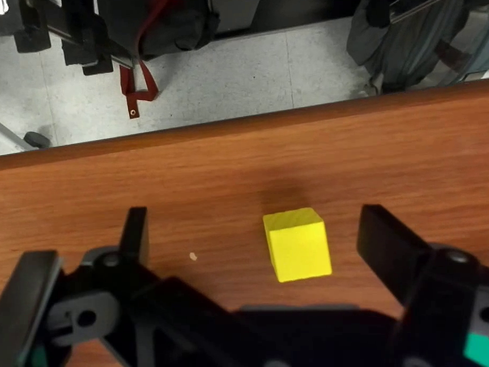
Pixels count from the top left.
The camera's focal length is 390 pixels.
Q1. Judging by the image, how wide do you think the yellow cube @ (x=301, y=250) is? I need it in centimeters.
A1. around 3.1 centimeters

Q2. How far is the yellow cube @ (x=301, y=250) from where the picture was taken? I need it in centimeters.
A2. around 21.0 centimeters

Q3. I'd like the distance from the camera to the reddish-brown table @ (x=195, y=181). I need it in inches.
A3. around 9.3 inches

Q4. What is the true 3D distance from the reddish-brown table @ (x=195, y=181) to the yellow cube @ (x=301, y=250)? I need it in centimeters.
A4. around 7.3 centimeters

